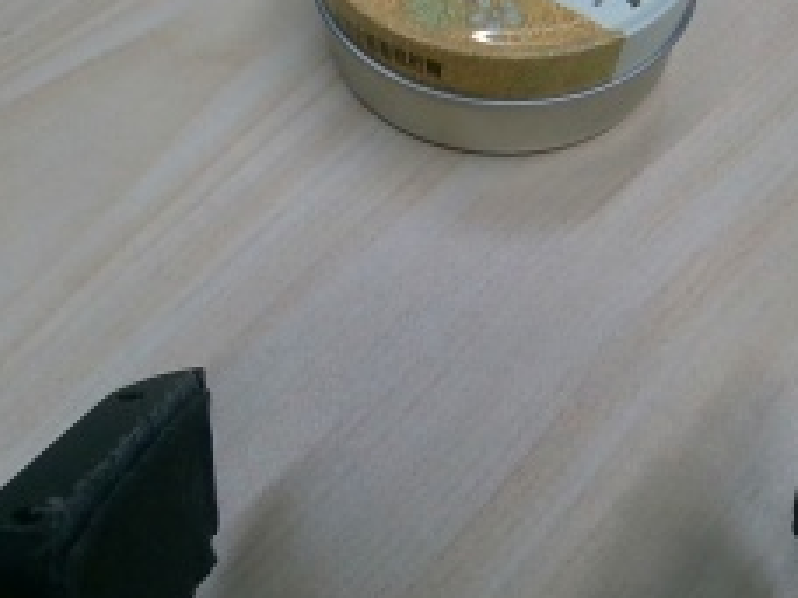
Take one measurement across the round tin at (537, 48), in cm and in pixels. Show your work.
Actual span ≈ 5.8 cm
Edges: (334, 48), (670, 48)
Apparent span = 670 - 334 = 336 px
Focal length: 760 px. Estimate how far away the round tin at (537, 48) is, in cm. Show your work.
Depth = focal length × actual span / apparent span = 760 × 5.8 / 336 = 13.1 cm
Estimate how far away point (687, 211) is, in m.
0.135
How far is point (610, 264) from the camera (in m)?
0.131
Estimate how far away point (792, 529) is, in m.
0.111
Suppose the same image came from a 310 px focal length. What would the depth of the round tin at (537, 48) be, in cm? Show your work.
Depth = focal length × actual span / apparent span = 310 × 5.8 / 336 = 5.4 cm
